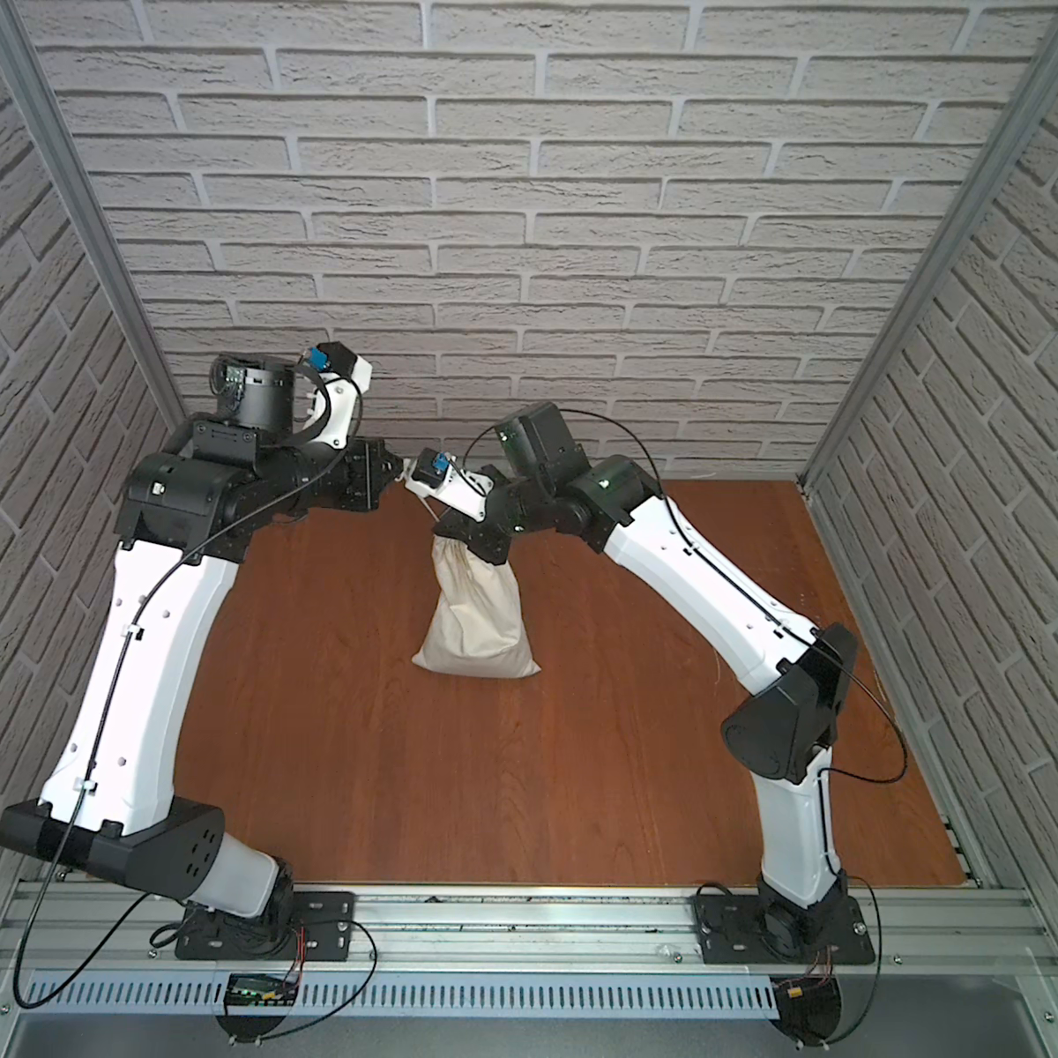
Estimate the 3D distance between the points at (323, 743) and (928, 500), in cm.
95.7
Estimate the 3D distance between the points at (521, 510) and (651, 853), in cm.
48.8
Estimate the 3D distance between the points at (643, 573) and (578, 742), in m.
0.422
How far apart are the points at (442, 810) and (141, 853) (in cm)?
51.0
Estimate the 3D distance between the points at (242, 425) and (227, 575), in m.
0.108
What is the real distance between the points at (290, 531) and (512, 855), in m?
0.648
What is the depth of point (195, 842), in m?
0.451
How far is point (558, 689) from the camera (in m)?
0.951
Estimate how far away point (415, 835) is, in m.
0.824
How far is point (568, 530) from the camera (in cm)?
59.5
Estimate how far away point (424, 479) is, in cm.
66.4
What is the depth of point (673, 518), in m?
0.563
